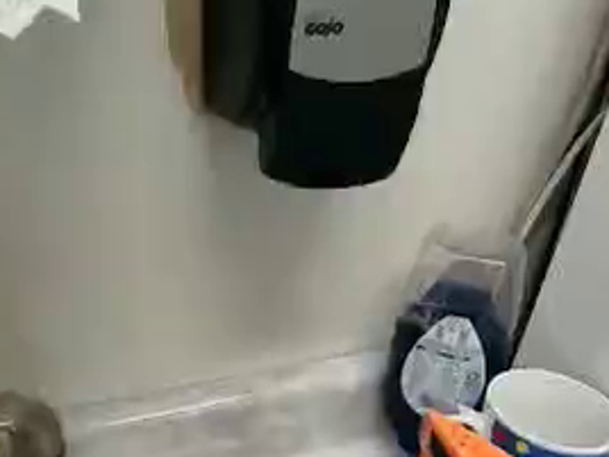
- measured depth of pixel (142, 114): 14.1 inches
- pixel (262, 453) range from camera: 19.8 inches
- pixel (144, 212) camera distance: 15.2 inches
